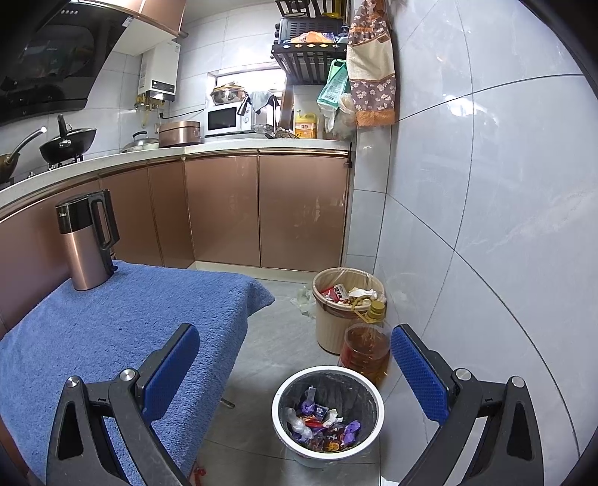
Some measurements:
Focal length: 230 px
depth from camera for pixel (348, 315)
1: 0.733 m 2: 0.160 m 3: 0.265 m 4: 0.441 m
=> 1
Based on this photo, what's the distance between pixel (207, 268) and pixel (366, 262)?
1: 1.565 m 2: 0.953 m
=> 2
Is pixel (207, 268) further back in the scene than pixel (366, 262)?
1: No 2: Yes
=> 2
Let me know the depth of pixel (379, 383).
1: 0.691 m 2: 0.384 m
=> 1
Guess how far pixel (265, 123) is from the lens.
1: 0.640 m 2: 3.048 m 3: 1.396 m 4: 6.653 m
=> 3
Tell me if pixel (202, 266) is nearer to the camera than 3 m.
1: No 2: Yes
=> 2
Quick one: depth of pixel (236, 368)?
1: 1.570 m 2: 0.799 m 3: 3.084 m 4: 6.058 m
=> 2
